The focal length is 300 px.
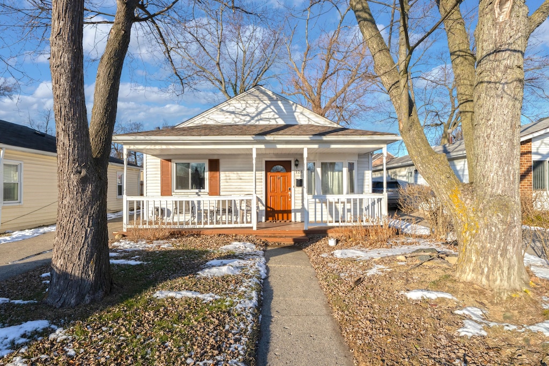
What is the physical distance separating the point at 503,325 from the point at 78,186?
16.4ft

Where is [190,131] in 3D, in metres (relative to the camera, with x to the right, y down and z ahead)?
(-2.57, -1.56, 9.05)

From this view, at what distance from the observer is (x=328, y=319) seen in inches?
145

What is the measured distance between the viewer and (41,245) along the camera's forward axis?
766 centimetres

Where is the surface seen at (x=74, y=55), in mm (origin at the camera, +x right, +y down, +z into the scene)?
(-2384, -1517, 3553)

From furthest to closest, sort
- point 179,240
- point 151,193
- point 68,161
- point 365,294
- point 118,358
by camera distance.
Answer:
point 151,193 > point 179,240 > point 365,294 > point 68,161 > point 118,358

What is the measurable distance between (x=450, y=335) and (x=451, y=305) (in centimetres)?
63

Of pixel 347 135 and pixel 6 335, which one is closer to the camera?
pixel 6 335

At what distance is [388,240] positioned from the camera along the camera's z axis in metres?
7.56

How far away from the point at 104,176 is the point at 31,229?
8.93 m

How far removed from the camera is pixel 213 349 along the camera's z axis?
279 cm

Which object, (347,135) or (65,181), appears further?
(347,135)

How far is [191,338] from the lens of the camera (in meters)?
2.93

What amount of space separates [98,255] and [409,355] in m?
3.61

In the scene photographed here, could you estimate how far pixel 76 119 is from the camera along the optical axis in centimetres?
353

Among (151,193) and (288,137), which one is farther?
(151,193)

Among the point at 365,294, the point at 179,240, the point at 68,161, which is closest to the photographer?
the point at 68,161

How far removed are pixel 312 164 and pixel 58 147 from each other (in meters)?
7.77

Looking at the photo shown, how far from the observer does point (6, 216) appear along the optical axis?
9.45 m

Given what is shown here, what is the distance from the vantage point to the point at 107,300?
3.57m

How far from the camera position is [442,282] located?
13.5 feet

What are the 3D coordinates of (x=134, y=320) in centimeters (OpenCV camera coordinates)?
(-151, 147, 320)

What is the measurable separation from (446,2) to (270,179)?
6.79 meters
